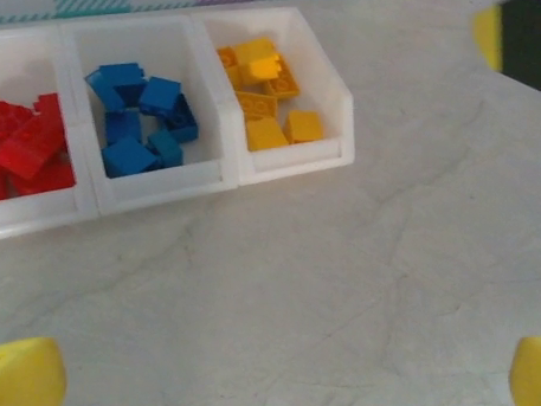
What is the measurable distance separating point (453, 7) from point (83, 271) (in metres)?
0.656

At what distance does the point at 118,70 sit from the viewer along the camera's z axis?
1.523 feet

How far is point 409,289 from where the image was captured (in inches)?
16.62

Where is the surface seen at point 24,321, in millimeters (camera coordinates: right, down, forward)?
(-185, 89, 356)

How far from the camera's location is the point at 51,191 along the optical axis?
383 mm

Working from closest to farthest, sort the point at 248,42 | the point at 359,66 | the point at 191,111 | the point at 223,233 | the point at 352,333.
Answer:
the point at 352,333 < the point at 223,233 < the point at 191,111 < the point at 248,42 < the point at 359,66

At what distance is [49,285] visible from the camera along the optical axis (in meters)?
0.373

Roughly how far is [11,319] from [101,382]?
8.5 centimetres

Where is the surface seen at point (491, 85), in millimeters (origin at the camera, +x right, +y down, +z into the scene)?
(299, -158, 611)

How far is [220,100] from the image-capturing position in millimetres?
404

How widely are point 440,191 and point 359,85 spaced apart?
0.168 meters

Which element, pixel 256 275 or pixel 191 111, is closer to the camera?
pixel 256 275

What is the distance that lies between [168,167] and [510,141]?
410 millimetres

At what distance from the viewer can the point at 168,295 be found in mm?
385

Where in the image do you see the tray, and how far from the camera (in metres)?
[148, 198], 0.392 metres

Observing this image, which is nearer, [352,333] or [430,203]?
[352,333]

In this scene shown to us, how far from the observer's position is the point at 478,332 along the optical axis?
410 millimetres

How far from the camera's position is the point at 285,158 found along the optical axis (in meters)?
0.431
